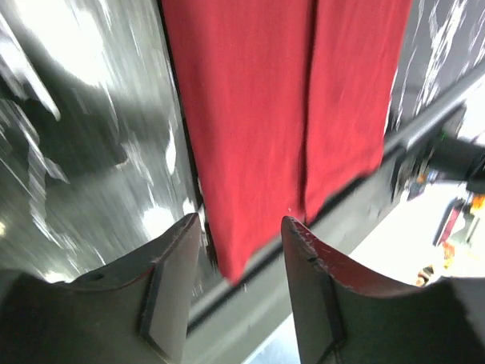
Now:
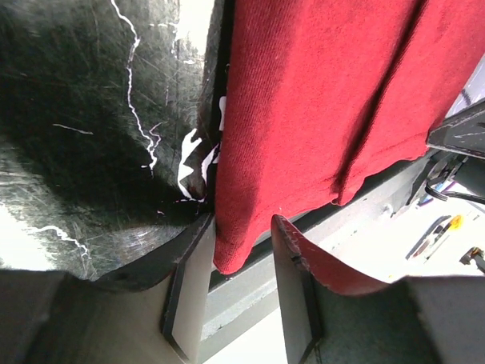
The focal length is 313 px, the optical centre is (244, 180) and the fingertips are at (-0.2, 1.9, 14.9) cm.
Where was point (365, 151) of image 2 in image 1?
[312, 178]
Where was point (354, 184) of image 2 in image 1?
[314, 206]
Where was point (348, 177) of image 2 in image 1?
[305, 202]
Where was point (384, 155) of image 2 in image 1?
[336, 176]
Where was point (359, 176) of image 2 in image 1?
[316, 199]
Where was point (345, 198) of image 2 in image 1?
[310, 219]
